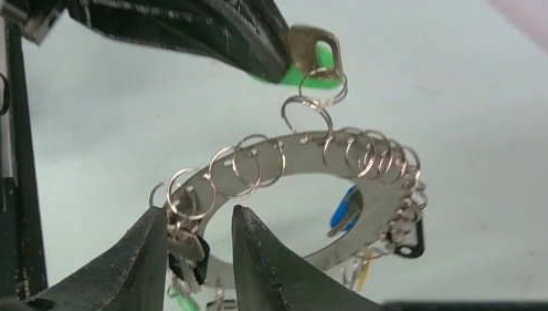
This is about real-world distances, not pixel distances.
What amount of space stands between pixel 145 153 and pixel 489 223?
0.366 meters

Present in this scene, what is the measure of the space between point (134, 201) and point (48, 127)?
147 mm

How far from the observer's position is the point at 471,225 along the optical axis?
0.515 m

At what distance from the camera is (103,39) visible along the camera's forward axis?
62.5cm

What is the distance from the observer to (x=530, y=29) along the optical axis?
29.84 inches

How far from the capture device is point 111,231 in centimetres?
44.3

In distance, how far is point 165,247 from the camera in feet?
0.415

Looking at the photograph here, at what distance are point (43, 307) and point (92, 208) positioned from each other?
418 millimetres

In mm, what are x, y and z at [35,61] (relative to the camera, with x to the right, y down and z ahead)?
(-309, -123, 579)

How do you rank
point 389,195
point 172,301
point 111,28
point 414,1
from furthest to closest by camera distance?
point 414,1, point 172,301, point 389,195, point 111,28

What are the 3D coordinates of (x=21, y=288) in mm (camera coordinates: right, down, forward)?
(-225, 119, 393)

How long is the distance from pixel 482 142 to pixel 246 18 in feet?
1.642

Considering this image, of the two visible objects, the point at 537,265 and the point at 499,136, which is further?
the point at 499,136

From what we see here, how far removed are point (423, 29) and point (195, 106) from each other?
1.222ft

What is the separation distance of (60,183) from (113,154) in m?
0.065

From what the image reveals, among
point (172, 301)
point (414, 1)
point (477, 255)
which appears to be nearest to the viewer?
point (172, 301)

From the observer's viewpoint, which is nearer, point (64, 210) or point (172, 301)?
point (172, 301)

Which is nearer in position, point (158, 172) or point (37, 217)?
point (37, 217)

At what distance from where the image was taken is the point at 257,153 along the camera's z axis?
170mm

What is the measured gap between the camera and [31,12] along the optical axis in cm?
15.6

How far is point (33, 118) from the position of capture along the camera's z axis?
0.519 meters

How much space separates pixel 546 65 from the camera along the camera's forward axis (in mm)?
711

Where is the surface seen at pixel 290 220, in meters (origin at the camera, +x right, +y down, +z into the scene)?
(0.014, 0.065, 0.484)
